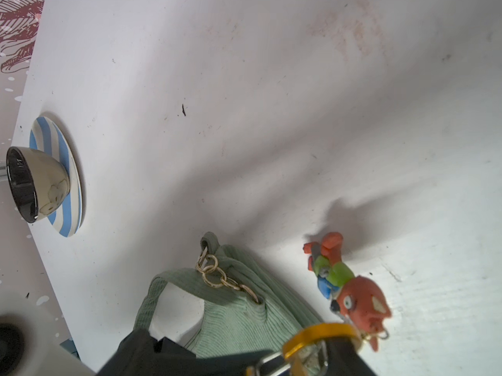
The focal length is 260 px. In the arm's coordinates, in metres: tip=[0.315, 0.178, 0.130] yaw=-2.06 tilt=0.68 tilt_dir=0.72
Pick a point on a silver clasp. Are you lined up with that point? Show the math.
Silver clasp: at (270, 364)
Going straight down, the gripper lands at: (329, 243)
Offset right in the image ≈ 0.008 m, ignoring height (the point only appears left of the landing spot because of the viewpoint)
Offset up in the image ≈ -0.014 m
Image right, in the arm's axes = (cos(yaw), sin(yaw)) = (cos(-2.06), sin(-2.06)) = (-0.470, -0.883)
Image up, in the arm's axes = (-sin(yaw), cos(yaw)) = (0.883, -0.470)
Move = offset right × image right + offset up × image up = 0.008 × (-0.470, -0.883) + (-0.014) × (0.883, -0.470) = (-0.016, 0.000) m
New position = tip + move = (0.315, 0.178) + (-0.016, 0.000) = (0.299, 0.178) m
Distance to move = √((-0.016)² + 0.000²) = 0.016 m
Lined up (within 0.02 m)? 0.016 < 0.02, so yes
